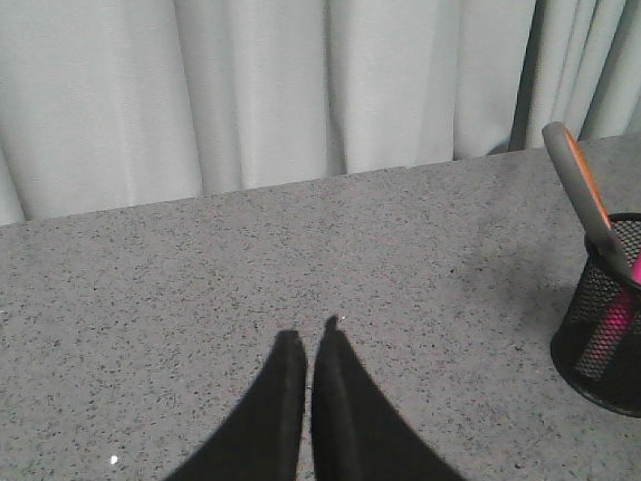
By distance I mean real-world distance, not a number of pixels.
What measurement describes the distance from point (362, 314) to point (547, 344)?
13.0 cm

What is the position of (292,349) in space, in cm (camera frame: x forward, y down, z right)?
(10.0, 2.0, -0.5)

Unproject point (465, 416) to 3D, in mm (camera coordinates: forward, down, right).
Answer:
(341, 106, 87)

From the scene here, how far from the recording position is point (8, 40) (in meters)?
0.42

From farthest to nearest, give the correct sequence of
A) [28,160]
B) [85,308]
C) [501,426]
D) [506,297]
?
[28,160] > [506,297] > [85,308] > [501,426]

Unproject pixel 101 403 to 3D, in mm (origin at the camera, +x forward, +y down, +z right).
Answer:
(336, 97, -132)

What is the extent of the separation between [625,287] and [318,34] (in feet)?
1.09

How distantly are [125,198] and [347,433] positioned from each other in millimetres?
474

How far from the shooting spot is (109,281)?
1.386 feet

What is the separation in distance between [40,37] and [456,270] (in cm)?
37.7

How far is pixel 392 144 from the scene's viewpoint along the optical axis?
57.6 cm

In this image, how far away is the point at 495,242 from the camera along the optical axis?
49.2 cm

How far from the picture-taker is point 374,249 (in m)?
0.47

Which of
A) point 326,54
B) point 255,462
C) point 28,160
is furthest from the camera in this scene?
point 326,54

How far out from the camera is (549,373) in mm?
373

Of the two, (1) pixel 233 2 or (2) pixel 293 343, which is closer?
(2) pixel 293 343

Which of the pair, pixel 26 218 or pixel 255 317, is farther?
pixel 26 218

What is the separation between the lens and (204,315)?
1.313ft

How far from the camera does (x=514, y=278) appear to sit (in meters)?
0.45

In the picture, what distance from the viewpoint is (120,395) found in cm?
34.1

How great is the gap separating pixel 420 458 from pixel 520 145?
0.67 m

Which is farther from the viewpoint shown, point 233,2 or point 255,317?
point 233,2

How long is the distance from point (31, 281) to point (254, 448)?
15.98 inches
